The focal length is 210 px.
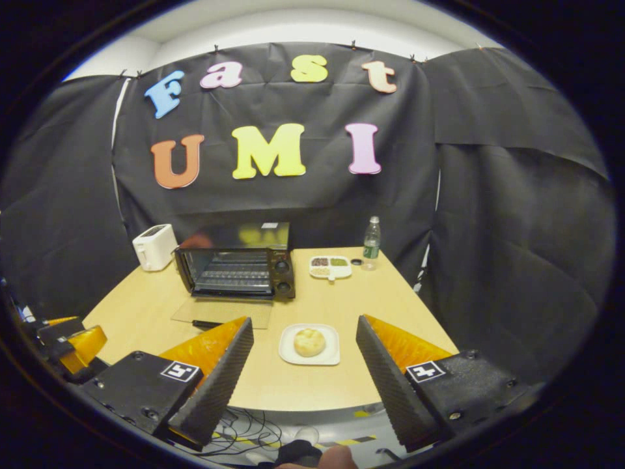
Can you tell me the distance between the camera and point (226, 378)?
0.249ft

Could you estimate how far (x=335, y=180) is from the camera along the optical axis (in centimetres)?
99.9

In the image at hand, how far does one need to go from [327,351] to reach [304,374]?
8.8 cm

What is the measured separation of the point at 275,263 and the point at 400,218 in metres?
0.796

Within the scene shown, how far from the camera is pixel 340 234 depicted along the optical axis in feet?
3.523

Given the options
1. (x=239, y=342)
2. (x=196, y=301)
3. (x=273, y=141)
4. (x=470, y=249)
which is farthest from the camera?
(x=273, y=141)

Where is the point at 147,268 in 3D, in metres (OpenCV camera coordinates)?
(-0.715, 0.164, 0.684)

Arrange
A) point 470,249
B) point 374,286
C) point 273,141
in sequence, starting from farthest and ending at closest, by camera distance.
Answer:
point 273,141
point 470,249
point 374,286

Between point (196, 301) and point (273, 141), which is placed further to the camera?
point (273, 141)

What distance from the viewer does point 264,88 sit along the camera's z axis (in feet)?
2.703

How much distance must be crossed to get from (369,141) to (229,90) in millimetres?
815

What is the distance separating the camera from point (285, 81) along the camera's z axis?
2.708 feet

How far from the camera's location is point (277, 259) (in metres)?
0.550

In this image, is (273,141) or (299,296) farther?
(273,141)

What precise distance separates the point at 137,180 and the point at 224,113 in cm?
60.2

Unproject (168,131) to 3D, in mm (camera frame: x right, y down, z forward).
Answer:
(-716, -602, 739)

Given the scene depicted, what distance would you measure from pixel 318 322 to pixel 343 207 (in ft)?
2.258

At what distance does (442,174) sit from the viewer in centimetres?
95.3

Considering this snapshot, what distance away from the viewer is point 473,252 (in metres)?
0.756

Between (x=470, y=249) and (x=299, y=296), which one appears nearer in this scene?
(x=299, y=296)

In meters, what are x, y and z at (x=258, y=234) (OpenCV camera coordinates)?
(-0.163, 0.001, 0.623)

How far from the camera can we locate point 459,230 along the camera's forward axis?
0.850 metres

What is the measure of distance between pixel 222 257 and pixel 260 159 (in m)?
0.570
